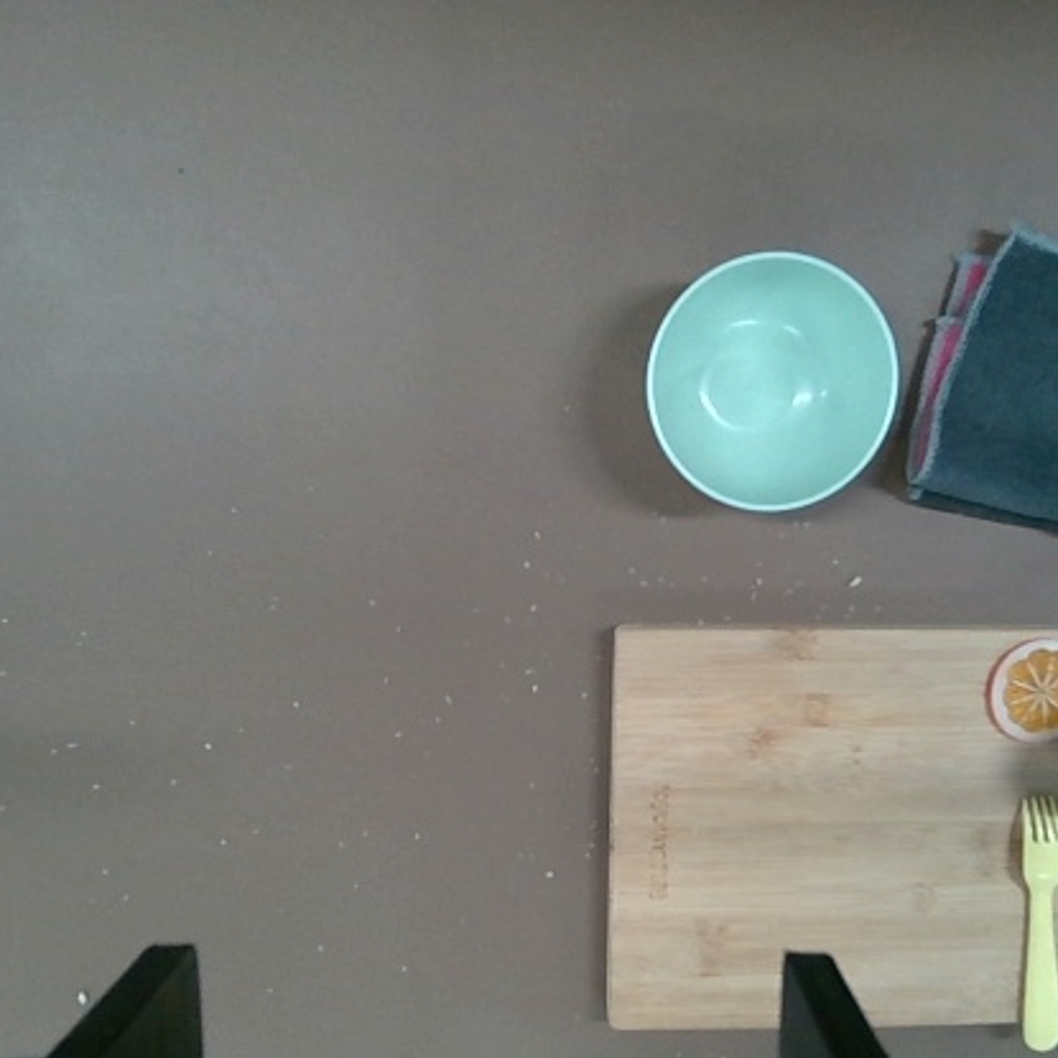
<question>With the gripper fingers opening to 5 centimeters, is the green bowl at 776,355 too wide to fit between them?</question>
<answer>yes</answer>
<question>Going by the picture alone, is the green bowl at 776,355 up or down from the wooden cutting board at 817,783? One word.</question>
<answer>up</answer>
